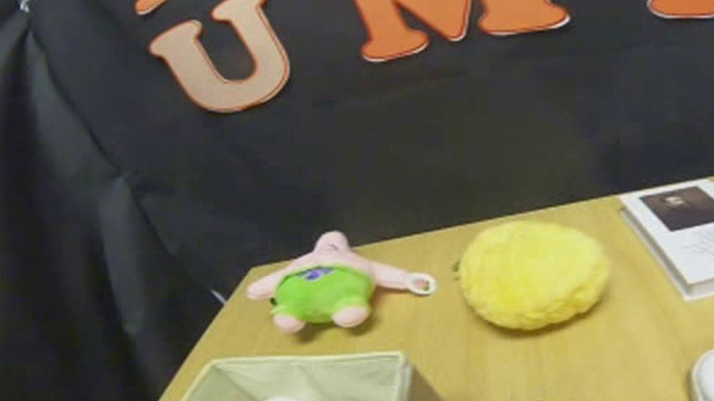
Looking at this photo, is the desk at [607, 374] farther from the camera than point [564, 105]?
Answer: No.
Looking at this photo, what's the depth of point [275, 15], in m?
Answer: 0.764
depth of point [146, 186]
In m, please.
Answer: 1.025
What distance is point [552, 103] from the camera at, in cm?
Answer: 72.0
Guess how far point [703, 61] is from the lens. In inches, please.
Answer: 23.2
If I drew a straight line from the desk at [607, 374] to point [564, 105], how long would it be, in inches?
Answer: 21.6
